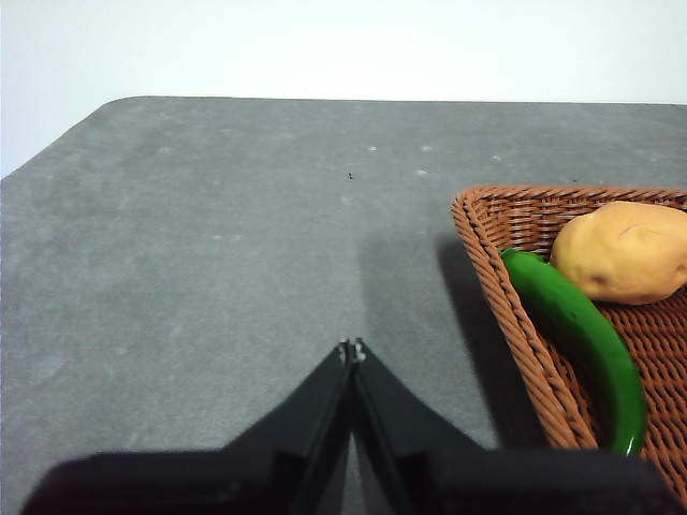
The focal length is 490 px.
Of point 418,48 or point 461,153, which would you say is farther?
point 418,48

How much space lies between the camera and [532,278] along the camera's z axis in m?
0.291

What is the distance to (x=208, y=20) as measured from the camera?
0.645 m

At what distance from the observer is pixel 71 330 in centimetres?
30.2

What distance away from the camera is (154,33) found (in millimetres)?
650

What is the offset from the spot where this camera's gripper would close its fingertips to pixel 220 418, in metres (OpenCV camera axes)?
(-0.068, 0.056, 0.120)

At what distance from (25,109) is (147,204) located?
0.407 m

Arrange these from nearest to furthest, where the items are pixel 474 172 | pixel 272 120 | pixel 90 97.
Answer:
pixel 474 172 < pixel 272 120 < pixel 90 97

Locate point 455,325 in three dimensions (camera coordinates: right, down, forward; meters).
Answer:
(0.068, 0.044, 0.317)

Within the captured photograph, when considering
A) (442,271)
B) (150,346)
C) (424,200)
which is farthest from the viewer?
(424,200)

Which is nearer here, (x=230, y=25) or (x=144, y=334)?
(x=144, y=334)

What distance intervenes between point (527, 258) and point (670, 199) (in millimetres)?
124

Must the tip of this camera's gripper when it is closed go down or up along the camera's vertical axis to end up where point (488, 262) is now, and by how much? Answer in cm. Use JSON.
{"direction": "up", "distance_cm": 2.5}

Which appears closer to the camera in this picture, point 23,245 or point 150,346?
point 150,346

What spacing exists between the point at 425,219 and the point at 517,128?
28.7cm

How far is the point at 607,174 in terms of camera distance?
520mm

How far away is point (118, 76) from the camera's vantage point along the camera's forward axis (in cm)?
67.6

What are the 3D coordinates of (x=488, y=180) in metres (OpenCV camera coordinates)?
(0.140, -0.079, 0.499)

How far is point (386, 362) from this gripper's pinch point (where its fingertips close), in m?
0.162

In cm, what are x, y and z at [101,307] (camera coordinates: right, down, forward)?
(-16.4, 3.2, 32.1)

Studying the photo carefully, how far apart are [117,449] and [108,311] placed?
0.359 ft

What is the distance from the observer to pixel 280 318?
0.318 metres

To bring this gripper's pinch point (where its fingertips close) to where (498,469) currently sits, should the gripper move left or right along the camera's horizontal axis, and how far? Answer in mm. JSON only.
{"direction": "right", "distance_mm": 16}

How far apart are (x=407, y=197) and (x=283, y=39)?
344 mm

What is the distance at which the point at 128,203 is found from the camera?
43.8cm

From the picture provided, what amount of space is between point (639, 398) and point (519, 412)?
59 millimetres

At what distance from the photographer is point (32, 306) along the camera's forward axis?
32.0 cm
